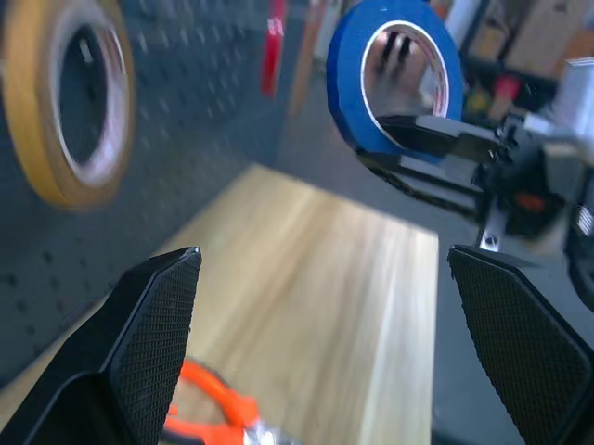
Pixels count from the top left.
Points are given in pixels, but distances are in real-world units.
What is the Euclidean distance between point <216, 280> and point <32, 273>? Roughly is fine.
approximately 16 cm
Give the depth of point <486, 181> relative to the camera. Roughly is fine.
approximately 19 cm
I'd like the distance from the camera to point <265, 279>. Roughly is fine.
approximately 37 cm
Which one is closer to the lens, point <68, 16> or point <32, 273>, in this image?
point <68, 16>
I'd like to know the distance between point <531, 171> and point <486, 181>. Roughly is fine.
approximately 2 cm
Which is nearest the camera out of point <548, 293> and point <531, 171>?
point <548, 293>
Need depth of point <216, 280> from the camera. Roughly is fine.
approximately 35 cm
